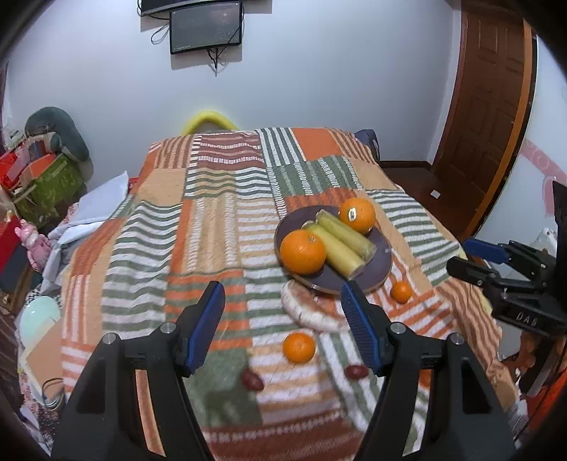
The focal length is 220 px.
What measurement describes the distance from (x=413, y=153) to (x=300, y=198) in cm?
193.2

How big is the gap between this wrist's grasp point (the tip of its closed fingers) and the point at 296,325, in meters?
0.15

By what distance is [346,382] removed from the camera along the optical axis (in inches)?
7.53

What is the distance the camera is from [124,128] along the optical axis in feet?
3.21

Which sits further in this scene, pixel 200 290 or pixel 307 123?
pixel 307 123

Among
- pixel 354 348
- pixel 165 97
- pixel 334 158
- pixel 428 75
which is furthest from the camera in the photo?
pixel 428 75

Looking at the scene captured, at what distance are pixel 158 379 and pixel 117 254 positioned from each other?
0.32 meters

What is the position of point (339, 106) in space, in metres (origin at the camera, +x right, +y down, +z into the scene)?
(0.382, -0.843, 1.309)

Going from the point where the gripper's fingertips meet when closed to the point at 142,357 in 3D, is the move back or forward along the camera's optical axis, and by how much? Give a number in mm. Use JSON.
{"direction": "back", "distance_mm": 74}

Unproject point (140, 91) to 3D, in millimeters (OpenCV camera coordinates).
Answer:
(-833, -797, 870)

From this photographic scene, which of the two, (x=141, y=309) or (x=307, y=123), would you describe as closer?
(x=141, y=309)

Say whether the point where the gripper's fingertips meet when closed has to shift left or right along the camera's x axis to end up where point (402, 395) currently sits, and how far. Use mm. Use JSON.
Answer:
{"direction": "right", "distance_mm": 34}

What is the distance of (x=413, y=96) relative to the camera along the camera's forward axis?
1.33 m

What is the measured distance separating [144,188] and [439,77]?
2.28 m

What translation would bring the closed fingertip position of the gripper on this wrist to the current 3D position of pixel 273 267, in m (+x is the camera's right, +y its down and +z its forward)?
(-0.015, 0.022, 0.182)

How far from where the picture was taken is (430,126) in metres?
1.59

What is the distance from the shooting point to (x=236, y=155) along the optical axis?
1.771 feet

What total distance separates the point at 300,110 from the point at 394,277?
1.29m

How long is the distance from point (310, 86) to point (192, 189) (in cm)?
115.3

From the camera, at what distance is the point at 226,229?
35.5 centimetres

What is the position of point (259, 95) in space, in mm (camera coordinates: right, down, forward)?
(-152, -803, 1137)

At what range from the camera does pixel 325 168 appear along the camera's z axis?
0.51m

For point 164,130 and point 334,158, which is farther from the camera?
point 164,130

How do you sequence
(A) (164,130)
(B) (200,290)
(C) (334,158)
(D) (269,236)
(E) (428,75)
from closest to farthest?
(B) (200,290), (D) (269,236), (C) (334,158), (A) (164,130), (E) (428,75)

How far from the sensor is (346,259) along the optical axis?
292 millimetres

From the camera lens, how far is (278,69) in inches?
41.17

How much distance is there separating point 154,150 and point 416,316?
0.76 meters
